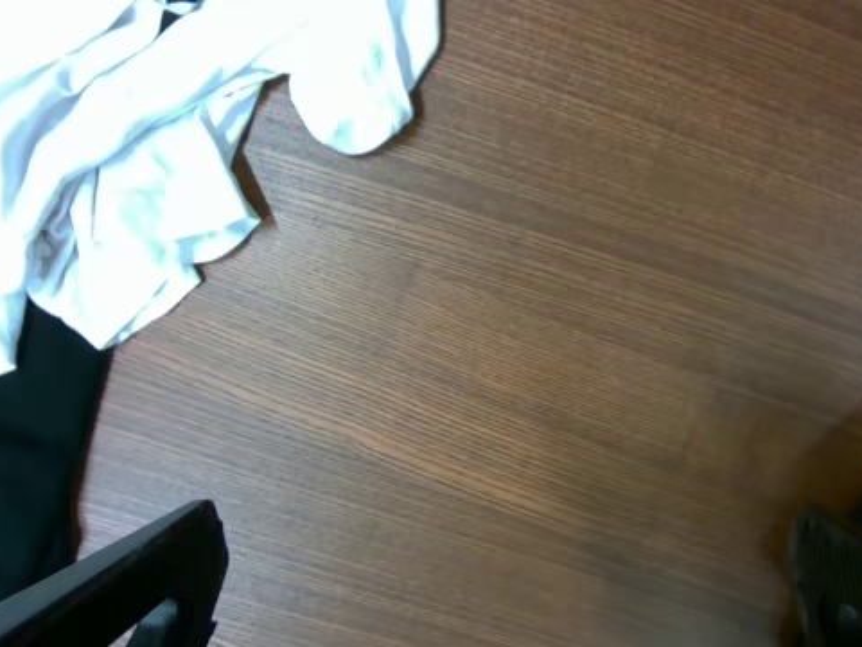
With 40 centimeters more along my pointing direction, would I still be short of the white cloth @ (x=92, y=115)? No.
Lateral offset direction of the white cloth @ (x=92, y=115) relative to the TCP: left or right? left
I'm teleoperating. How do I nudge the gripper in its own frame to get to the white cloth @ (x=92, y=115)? 18.4 centimeters left; 4.3 centimeters up; 19.6 centimeters forward.
